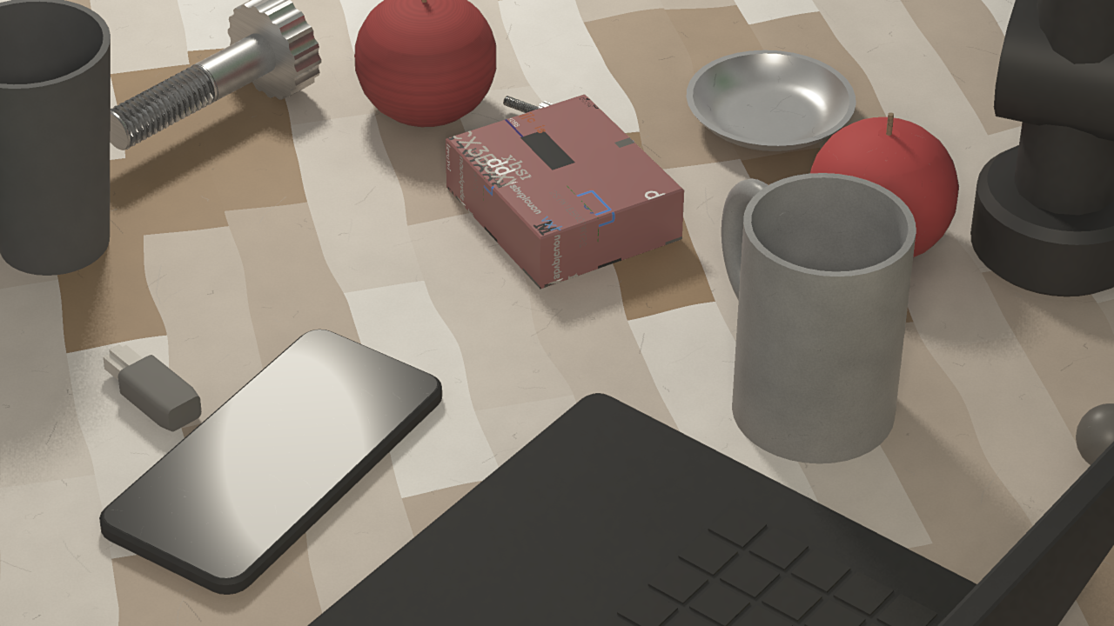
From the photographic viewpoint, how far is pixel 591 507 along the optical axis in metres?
1.036

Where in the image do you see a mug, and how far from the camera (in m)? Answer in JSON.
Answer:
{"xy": [814, 320], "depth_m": 1.029}

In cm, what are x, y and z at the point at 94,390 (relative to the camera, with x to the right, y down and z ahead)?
(-18.9, 3.2, 110.6)

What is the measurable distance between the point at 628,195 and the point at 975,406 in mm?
177

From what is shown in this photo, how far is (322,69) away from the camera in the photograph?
4.234 ft

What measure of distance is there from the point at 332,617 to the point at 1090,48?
38.2 cm

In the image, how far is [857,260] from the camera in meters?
1.084

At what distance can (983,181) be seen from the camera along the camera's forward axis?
1.166 metres

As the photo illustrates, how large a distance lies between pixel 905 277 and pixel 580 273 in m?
0.179

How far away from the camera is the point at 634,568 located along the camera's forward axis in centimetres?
101.0

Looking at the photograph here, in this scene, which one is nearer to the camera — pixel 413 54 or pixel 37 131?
pixel 37 131

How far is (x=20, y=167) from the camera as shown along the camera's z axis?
112.2 cm

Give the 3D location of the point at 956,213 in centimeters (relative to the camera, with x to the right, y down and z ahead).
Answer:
(17.7, -4.4, 120.4)

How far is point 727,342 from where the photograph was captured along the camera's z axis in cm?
113.3

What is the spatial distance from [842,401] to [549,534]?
12.8 cm

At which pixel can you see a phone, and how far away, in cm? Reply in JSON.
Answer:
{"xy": [271, 461], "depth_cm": 106.1}

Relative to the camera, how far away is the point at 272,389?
3.591 ft

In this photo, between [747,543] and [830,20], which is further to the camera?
[830,20]

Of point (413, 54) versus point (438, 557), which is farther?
point (413, 54)
